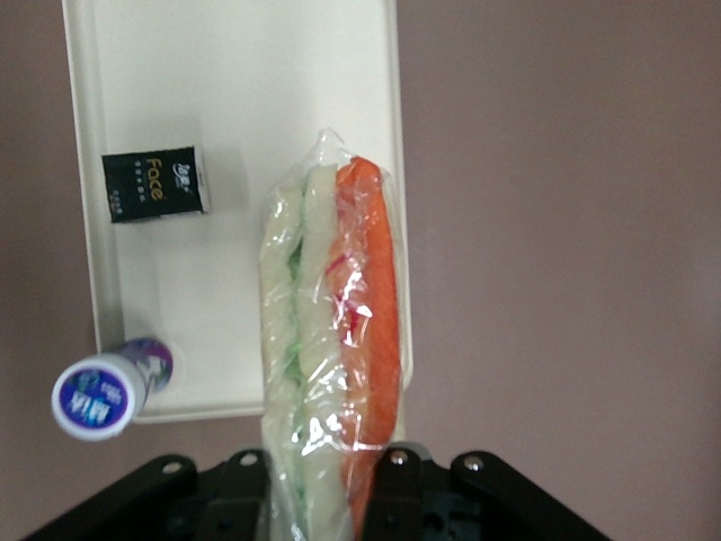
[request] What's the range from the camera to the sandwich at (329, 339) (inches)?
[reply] 4.5 in
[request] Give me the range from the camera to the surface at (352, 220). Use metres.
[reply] 0.127 m
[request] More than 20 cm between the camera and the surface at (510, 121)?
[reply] Yep
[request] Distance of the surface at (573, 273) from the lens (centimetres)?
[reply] 40.8 cm
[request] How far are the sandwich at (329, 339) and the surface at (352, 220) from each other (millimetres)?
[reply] 36 mm
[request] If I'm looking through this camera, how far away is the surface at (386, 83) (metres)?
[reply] 0.379 m
